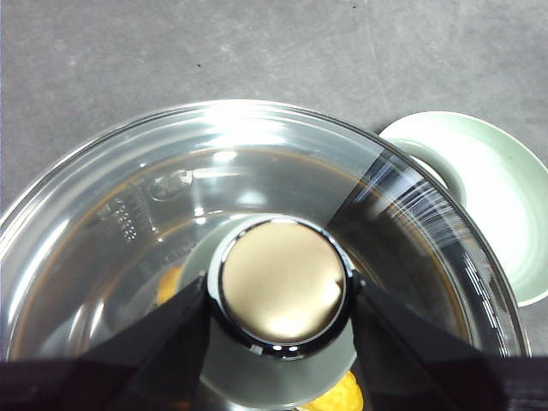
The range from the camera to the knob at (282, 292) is 10.7 cm.
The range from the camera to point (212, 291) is 11.4 cm.
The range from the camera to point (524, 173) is 39.6 cm.
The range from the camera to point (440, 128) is 41.0 cm.
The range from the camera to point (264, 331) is 10.1 cm.
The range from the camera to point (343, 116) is 41.7 cm.
